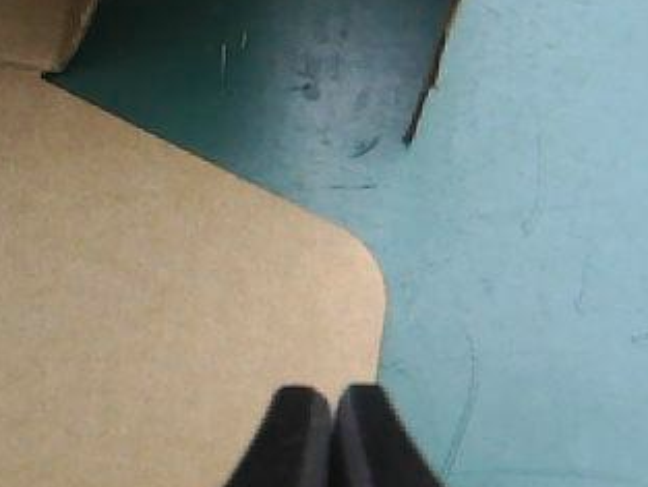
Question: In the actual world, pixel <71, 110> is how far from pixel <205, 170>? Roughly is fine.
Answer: Close to 0.04m.

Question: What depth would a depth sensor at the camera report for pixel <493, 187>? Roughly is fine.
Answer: Looks like 0.26m.

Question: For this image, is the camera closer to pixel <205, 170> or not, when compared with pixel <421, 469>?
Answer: no

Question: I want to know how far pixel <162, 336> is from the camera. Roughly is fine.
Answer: 0.25m from the camera.

